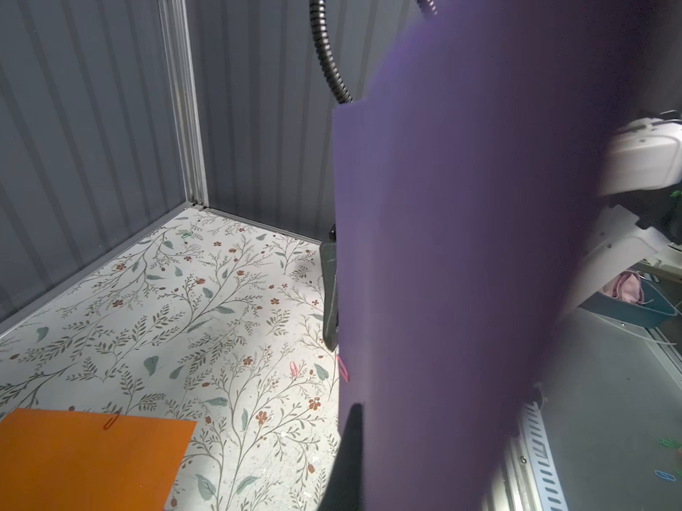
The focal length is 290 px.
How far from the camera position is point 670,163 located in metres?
0.262

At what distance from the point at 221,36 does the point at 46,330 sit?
587mm

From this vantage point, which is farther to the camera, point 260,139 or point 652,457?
point 260,139

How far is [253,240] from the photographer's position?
0.716 meters

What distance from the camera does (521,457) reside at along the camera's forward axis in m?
0.416

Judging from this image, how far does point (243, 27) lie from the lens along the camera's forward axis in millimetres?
599

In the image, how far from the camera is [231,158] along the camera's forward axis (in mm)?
765

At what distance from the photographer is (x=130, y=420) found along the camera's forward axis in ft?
1.290

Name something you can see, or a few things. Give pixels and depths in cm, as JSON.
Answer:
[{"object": "loose pink clip", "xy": [294, 368], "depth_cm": 47.9}]

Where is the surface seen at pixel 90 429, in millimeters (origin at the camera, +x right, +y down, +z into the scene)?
(-308, 201, 382)

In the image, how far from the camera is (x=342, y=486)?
0.207 ft

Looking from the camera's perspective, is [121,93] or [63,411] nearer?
[63,411]

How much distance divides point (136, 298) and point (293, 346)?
291 millimetres

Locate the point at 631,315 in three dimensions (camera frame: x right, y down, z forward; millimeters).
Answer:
(747, 144, 677)

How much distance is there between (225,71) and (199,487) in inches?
27.87

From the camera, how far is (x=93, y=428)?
1.254ft

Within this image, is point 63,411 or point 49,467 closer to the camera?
point 49,467

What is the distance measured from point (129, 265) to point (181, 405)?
12.40 inches
